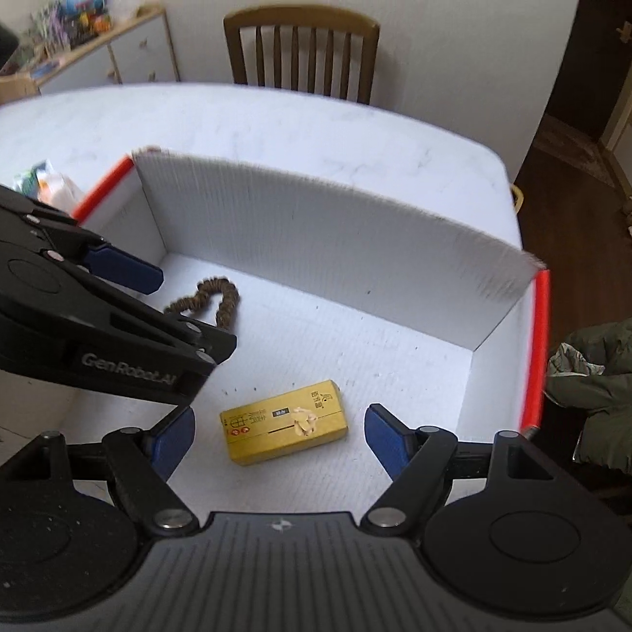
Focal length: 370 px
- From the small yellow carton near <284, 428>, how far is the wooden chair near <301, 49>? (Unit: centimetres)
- 109.0 centimetres or so.
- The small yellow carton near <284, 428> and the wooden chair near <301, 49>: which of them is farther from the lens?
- The wooden chair lies farther out.
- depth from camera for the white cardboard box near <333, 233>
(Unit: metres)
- Roughly 0.219 metres from the viewpoint.
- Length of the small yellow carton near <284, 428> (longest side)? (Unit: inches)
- close to 2.8 inches
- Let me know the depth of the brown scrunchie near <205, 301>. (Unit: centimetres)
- Roughly 27.8 centimetres.
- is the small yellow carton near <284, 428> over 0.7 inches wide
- yes
